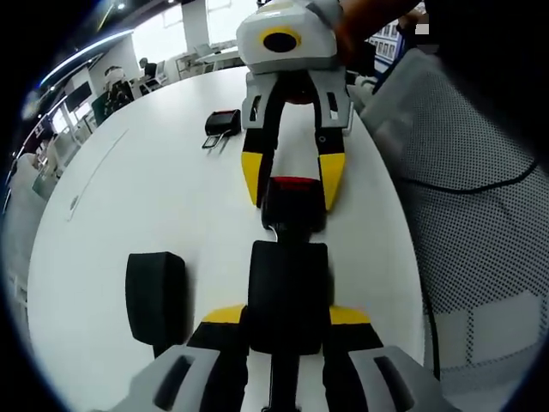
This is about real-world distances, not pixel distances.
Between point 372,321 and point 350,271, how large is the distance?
0.149ft

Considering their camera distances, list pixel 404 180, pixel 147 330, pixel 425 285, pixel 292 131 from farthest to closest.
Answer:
1. pixel 292 131
2. pixel 404 180
3. pixel 425 285
4. pixel 147 330

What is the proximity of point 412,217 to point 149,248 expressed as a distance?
0.274 m

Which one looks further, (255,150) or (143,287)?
(255,150)

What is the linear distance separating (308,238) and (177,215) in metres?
0.130

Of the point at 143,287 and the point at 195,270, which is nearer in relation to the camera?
the point at 143,287

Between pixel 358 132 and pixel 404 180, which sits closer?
pixel 404 180

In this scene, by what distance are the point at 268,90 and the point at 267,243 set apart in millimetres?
133

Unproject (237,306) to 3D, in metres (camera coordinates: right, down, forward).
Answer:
(-0.027, 0.052, 0.098)

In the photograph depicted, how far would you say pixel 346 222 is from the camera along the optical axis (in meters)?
0.155

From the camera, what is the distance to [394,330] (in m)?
0.104

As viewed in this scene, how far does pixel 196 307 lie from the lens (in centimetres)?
11.9

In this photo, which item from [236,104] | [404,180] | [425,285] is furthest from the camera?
[236,104]

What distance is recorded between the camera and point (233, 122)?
215 mm

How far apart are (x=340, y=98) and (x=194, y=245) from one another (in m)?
0.178

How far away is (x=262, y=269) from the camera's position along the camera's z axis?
10.7 centimetres

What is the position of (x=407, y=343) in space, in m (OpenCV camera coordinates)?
(0.103, 0.102, 0.096)

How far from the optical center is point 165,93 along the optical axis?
44.2 centimetres

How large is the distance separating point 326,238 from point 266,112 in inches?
4.82

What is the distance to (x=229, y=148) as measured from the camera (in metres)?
0.213

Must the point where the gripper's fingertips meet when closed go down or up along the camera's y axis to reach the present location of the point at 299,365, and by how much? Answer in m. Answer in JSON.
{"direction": "down", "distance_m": 0.044}

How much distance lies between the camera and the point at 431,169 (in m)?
0.133

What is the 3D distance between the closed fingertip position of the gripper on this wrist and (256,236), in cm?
6.2

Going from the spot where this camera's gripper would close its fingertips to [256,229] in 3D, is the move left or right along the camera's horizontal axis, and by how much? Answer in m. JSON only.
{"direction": "left", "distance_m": 0.025}

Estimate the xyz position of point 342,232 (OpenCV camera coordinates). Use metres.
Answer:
(0.052, 0.011, 0.151)

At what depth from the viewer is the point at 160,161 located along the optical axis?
8.36 inches

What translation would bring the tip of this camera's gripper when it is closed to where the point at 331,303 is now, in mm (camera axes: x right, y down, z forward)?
(33, 3, 6)
